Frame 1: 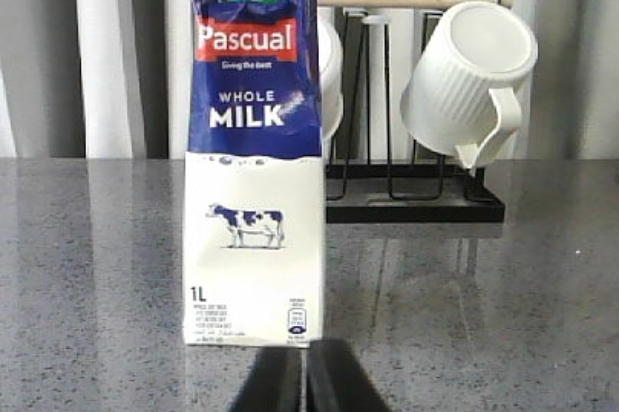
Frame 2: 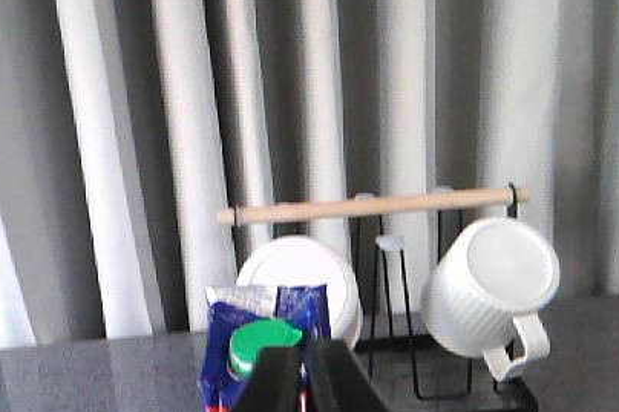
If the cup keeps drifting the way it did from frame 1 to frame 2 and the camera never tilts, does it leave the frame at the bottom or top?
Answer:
bottom
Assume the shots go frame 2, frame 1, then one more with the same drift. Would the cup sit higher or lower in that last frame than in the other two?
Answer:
higher
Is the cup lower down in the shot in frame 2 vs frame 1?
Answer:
yes
